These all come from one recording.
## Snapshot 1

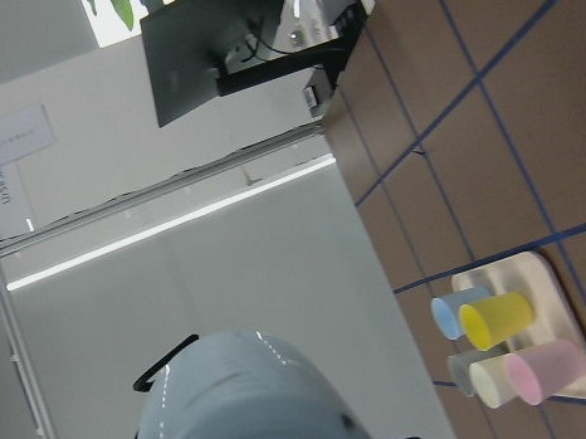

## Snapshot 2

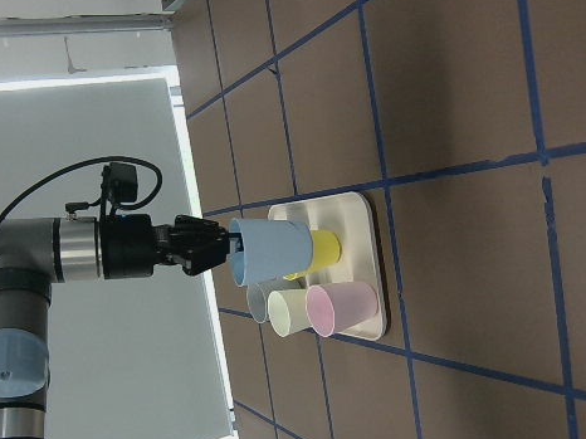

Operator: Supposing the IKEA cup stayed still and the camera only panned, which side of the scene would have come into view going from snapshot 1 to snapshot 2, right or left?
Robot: right
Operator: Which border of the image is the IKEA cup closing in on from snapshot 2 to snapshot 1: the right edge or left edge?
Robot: right edge
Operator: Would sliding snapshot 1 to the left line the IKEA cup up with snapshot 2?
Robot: yes
